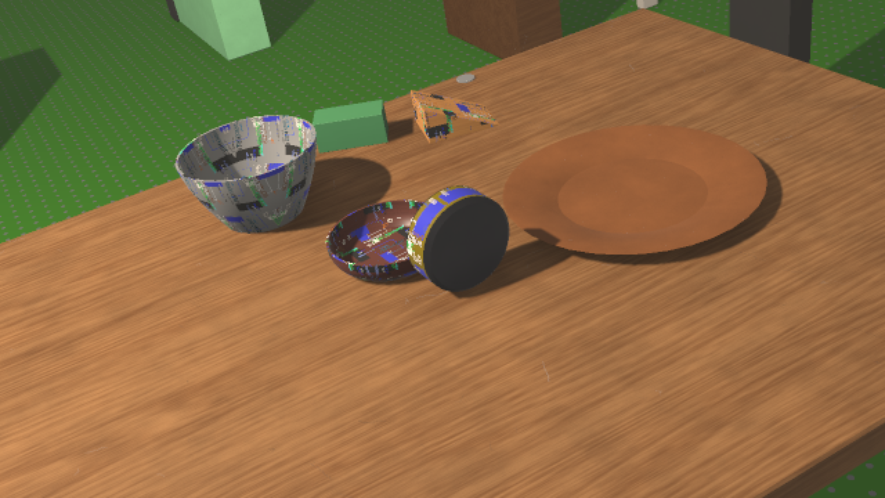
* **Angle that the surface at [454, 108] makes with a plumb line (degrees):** 64
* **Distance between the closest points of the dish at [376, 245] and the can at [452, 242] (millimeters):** 10
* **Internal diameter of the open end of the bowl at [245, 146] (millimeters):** 135
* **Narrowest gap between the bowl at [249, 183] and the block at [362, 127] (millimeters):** 64
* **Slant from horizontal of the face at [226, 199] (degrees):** 72
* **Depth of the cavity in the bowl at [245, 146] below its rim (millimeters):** 67
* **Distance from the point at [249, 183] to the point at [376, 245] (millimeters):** 131
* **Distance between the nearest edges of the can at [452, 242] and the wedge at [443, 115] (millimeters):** 245
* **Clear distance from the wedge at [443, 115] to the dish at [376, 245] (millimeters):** 165
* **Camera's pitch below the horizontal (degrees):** 32
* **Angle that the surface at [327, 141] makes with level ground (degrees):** 90
